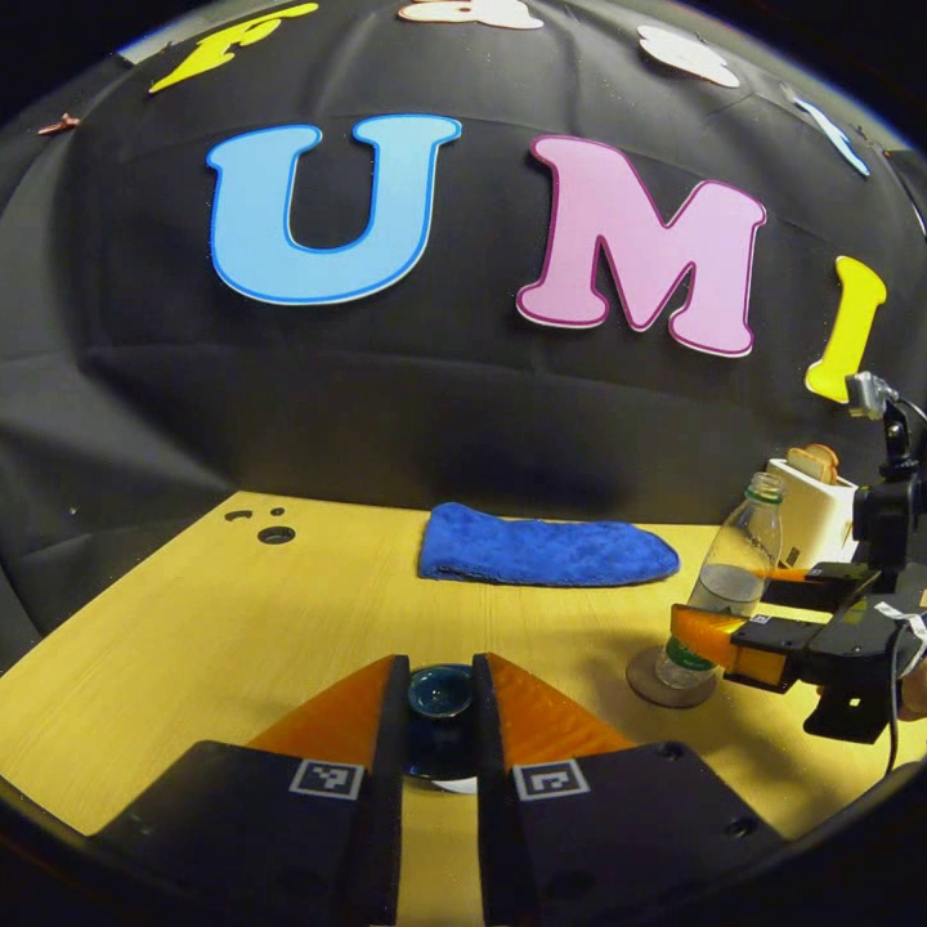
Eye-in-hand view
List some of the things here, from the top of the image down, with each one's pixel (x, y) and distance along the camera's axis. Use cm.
1. pink letter M: [600, 202], 35.7 cm
2. blue letter U: [255, 252], 40.1 cm
3. blue cloth: [458, 541], 51.5 cm
4. round coaster: [640, 675], 30.1 cm

